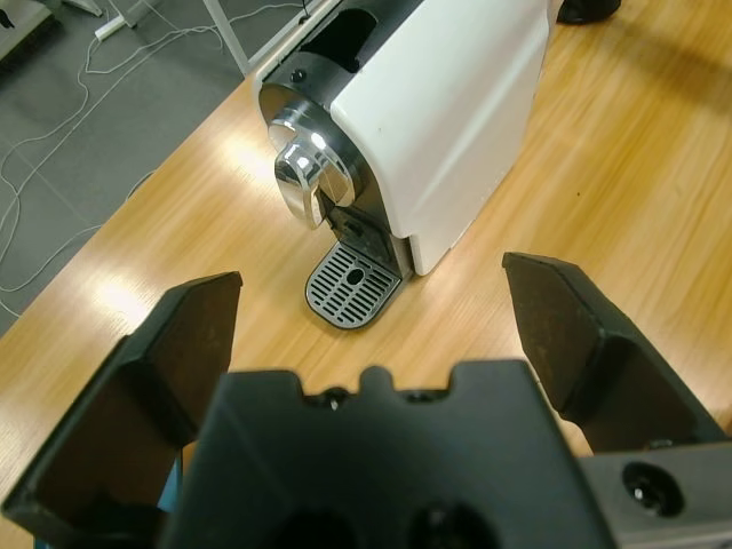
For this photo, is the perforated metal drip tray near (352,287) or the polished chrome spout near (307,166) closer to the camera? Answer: the polished chrome spout
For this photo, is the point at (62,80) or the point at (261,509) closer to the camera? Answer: the point at (261,509)
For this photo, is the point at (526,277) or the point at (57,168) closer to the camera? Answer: the point at (526,277)
